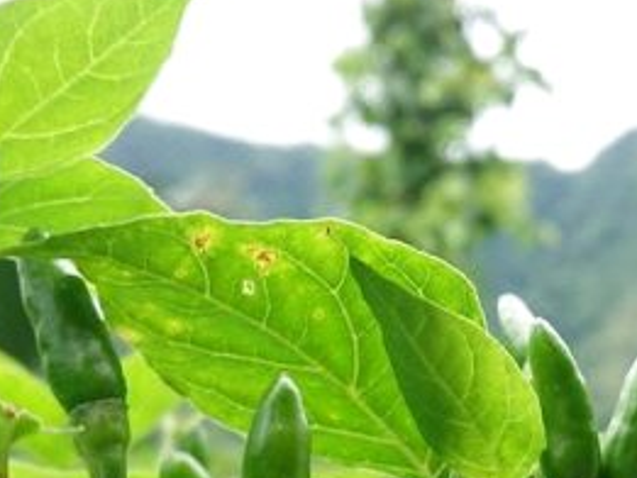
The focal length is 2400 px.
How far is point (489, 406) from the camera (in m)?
0.257
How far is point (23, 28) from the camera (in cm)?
26.5
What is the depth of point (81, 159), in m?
0.276
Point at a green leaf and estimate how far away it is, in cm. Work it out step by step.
Pixel: (262, 323)
Endpoints: (28, 245), (433, 454)
Apparent span = √((433 - 28)² + (454 - 245)²) = 456 px
Physical span ≈ 4.9 cm
Distance from the camera = focal length × physical span / apparent span = 2400 × 4.9 / 456 = 25.8 cm
